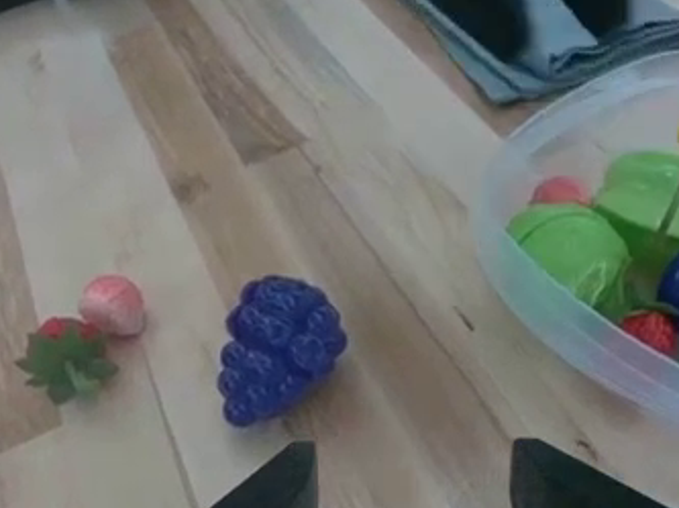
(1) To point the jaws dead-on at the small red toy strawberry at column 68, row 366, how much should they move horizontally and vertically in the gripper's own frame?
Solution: left: 13.4 cm and down: 5.1 cm
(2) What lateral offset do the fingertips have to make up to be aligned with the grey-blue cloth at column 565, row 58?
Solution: right: 10.9 cm
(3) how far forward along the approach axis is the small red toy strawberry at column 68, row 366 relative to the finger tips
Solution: approximately 16.9 cm
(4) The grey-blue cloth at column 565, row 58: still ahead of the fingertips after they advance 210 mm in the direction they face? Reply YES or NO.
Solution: YES
